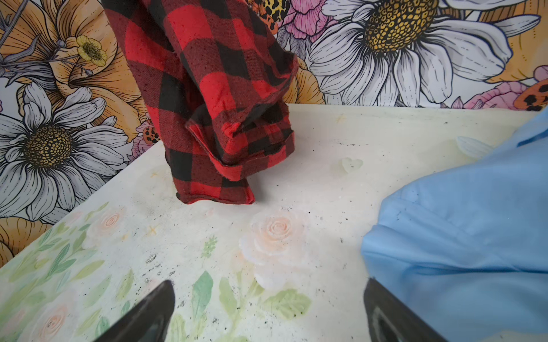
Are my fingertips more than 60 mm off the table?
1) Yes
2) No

1)

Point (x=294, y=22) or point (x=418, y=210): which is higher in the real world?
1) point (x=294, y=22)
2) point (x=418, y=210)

1)

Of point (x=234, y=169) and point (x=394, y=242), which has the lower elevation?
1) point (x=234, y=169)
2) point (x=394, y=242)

2)

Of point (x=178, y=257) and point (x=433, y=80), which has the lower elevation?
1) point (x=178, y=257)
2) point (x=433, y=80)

1)

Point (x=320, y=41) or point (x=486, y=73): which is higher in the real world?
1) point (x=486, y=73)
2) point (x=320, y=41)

2)

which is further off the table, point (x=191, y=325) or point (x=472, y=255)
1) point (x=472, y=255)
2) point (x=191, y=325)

1)

